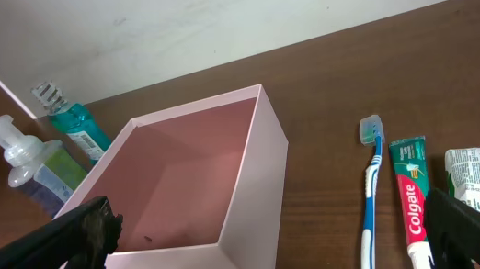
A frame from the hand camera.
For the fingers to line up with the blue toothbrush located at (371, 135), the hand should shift 123 mm right.
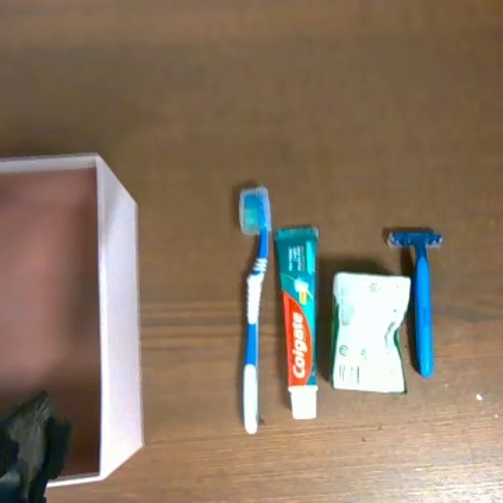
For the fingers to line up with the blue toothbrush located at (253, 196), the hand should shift 18 mm left.
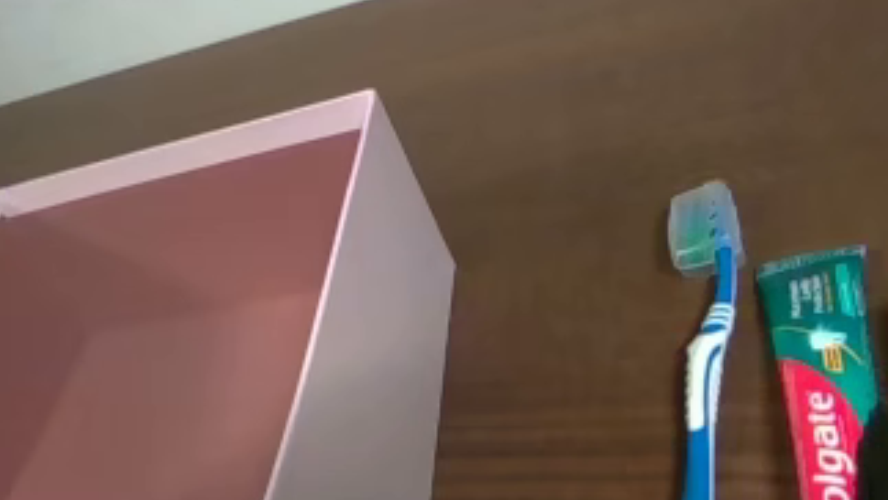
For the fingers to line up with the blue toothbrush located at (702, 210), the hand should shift 127 mm right.
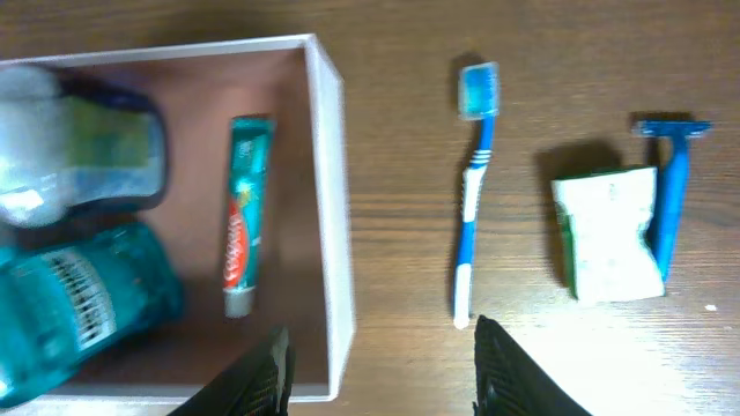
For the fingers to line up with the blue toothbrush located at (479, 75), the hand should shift 75 mm right.
